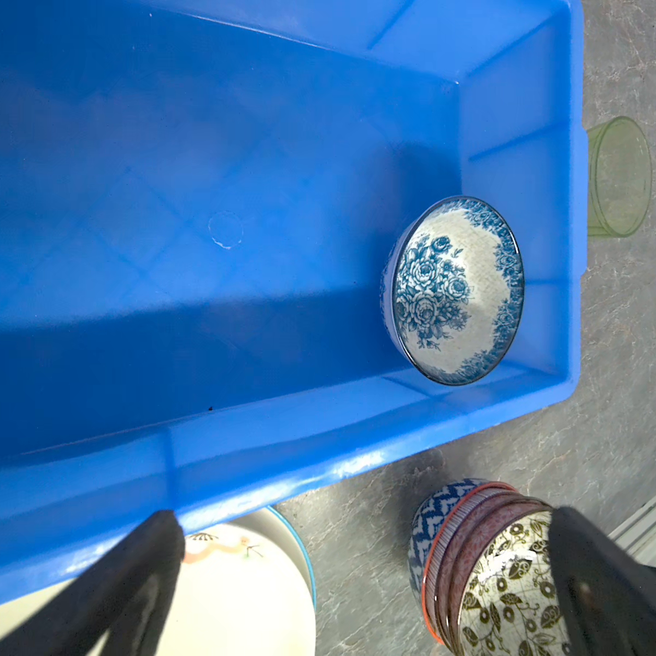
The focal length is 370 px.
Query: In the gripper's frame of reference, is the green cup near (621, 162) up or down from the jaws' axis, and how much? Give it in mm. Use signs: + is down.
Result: -64
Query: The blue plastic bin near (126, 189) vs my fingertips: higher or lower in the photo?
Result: higher
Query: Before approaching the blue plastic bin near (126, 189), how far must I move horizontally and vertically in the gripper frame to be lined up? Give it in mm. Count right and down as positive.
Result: [-123, -58]
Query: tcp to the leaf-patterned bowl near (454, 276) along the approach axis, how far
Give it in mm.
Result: 214
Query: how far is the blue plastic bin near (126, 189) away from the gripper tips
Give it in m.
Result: 0.201
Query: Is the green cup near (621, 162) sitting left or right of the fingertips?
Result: right
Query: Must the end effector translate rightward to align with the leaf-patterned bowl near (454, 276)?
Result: yes
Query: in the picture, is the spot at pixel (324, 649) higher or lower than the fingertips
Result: lower
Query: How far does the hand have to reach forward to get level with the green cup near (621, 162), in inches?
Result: 9.1
